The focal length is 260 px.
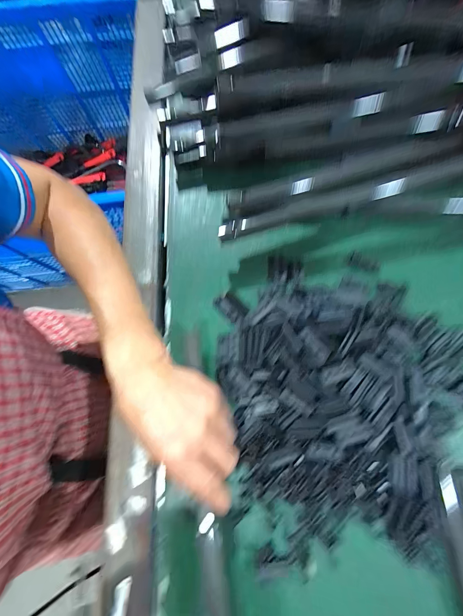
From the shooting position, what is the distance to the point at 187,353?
0.989 ft

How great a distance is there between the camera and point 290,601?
0.250 meters

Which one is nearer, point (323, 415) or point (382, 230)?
point (323, 415)

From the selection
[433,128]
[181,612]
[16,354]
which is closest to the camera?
[16,354]

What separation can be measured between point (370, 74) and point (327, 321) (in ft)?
0.880

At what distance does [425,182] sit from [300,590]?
44.5 centimetres

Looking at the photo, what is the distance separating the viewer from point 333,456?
26.5cm

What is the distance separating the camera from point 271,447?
27.2 centimetres

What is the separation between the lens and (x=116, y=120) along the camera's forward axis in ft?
3.503

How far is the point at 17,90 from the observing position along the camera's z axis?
956mm

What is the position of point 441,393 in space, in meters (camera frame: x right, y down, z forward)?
(0.228, 0.093, 0.284)

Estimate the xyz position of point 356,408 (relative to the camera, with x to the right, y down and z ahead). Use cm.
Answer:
(12.8, 10.2, 26.7)

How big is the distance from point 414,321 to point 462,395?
0.090m

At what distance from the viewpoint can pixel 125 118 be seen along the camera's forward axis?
1.056 metres

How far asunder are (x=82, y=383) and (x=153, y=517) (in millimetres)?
197

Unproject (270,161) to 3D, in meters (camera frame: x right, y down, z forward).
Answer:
(0.048, -0.181, 0.323)

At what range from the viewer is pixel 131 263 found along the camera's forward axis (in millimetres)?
312

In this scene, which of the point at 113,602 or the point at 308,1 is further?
the point at 308,1

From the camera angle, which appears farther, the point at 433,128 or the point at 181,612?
the point at 433,128

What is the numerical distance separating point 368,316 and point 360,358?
4.8 cm

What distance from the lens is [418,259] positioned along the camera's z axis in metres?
0.325

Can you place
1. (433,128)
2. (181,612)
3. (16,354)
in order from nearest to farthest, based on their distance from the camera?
(16,354)
(181,612)
(433,128)

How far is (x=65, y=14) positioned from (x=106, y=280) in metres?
1.070
